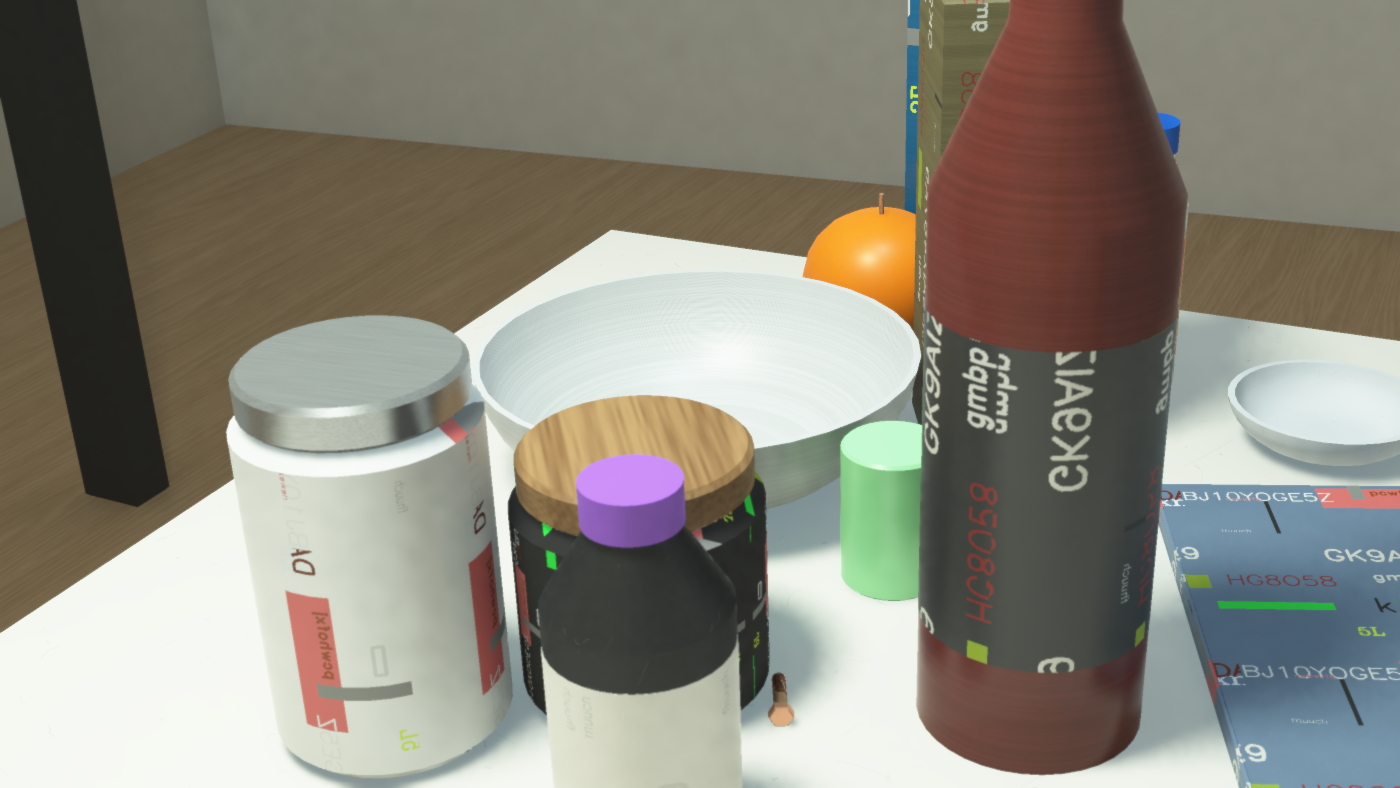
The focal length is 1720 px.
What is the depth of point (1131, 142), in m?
0.480
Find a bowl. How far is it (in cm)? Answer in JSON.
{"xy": [713, 356], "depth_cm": 81.3}
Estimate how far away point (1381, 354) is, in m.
0.839
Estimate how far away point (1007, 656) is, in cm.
54.0
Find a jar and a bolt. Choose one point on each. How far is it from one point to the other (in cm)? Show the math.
Jar: at (372, 542), depth: about 52.3 cm
Bolt: at (780, 703), depth: about 58.4 cm
Difference across the image: about 14.1 cm
Depth difference = 58.4 - 52.3 = 6.1 cm
Straight-line distance = sqrt(difference across the image^2 + depth difference^2) = sqrt(14.1^2 + 6.1^2) = 15.4 cm
